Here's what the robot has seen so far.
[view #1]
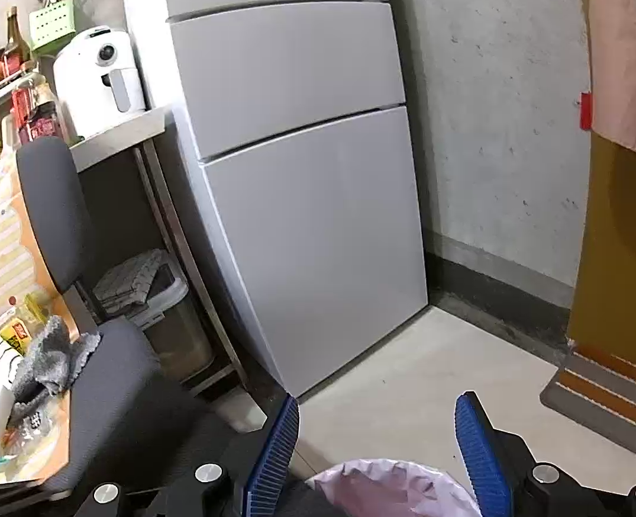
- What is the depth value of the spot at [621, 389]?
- 0.591 m.
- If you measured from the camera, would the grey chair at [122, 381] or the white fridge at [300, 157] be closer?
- The grey chair.
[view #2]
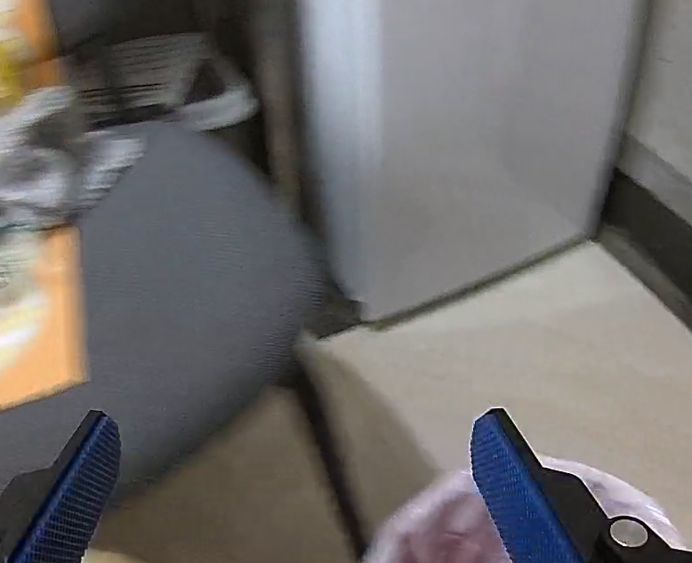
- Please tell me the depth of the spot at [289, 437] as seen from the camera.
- 0.733 m.
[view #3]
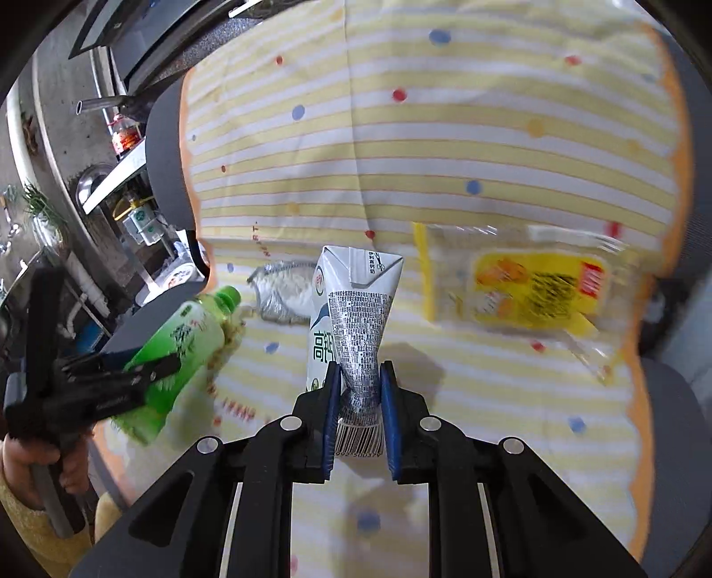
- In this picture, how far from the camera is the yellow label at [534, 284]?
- 0.189 m.
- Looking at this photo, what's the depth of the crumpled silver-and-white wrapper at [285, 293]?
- 0.284 m.
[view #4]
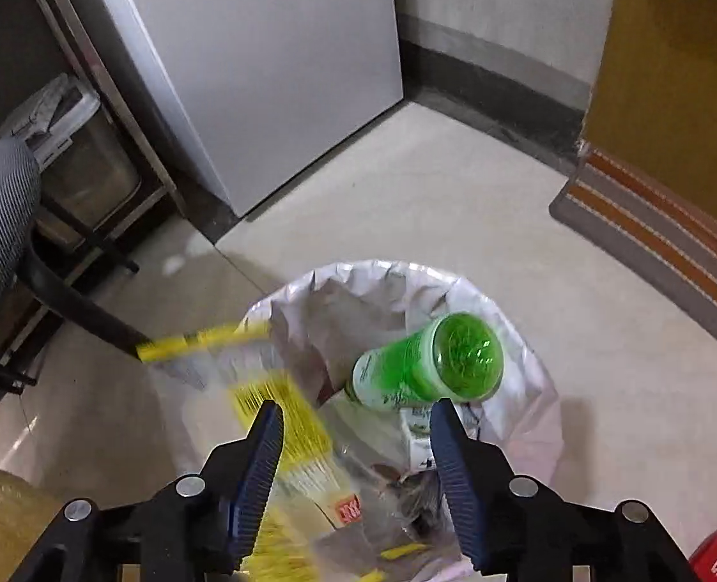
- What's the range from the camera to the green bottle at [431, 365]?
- 0.267 m.
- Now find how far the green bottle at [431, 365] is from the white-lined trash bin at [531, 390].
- 0.079 m.
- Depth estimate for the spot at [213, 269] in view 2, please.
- 0.282 m.
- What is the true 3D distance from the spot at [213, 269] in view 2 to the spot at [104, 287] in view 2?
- 0.062 m.
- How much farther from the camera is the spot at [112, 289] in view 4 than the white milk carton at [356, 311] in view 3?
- 0.624 m.
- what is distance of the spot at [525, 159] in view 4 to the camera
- 0.760 m.
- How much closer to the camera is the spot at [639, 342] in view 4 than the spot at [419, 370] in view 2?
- 0.287 m.
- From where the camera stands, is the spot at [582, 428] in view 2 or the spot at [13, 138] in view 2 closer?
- The spot at [13, 138] in view 2.
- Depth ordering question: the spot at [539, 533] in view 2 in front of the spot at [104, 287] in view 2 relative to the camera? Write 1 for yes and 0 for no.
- 1
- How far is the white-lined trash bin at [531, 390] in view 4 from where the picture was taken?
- 0.262 m.
